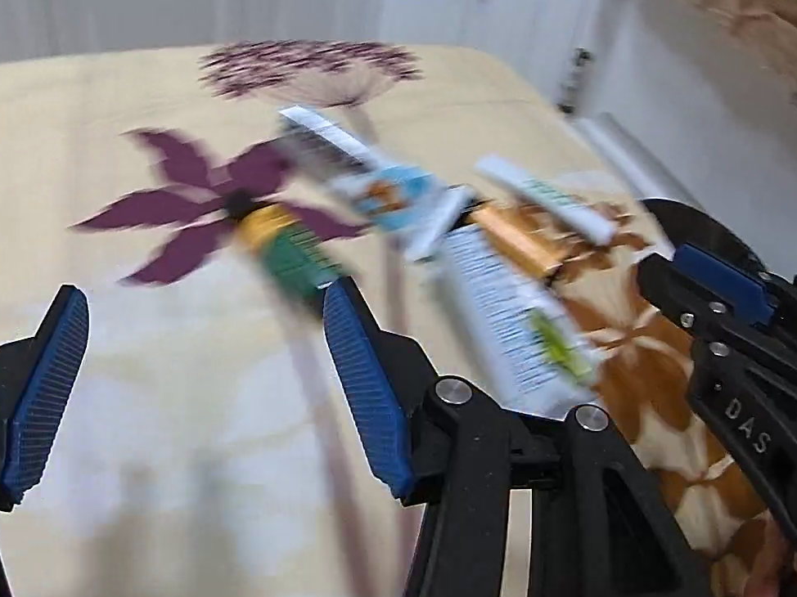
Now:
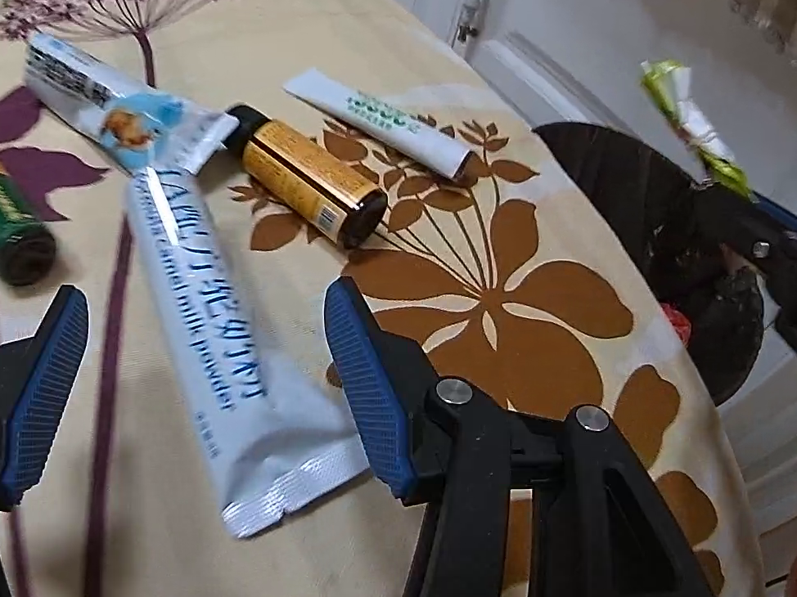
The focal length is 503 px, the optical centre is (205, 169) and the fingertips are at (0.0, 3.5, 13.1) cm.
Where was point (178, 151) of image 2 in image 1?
[421, 218]
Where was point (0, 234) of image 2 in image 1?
[314, 279]
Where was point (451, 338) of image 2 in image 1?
[605, 361]
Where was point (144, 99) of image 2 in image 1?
[400, 171]
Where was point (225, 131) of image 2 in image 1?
[456, 202]
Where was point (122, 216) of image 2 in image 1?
[390, 269]
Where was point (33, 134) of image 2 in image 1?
[288, 189]
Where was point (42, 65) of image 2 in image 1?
[302, 131]
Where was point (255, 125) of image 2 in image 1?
[474, 199]
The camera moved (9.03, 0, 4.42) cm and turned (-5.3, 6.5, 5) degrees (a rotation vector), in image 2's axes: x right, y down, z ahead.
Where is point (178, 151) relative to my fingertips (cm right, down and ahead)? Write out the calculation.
In image 1: (421, 218)
Lens distortion: too large to triangulate
Depth ~ 18.9 cm
Right of the camera = (x - centre x) * depth / focal length = (178 - 205) * 18.9 / 503 = -1.0 cm
Down from the camera = (y - centre y) * depth / focal length = (151 - 169) * 18.9 / 503 = -0.7 cm
Offset = (right, down, depth) - fingertips = (-1.0, -0.7, 18.9) - (0.0, 3.5, 13.1) = (-1.0, -4.2, 5.8) cm
Between the fingers? no
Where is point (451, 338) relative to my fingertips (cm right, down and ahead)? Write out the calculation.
In image 1: (605, 361)
Lens distortion: too large to triangulate
Depth ~ 14.3 cm
Right of the camera ~ 8.0 cm
Down from the camera ~ 5.5 cm
Offset = (right, down, depth) - fingertips = (8.0, 5.5, 14.3) - (0.0, 3.5, 13.1) = (8.0, 2.0, 1.2) cm
Between the fingers? no
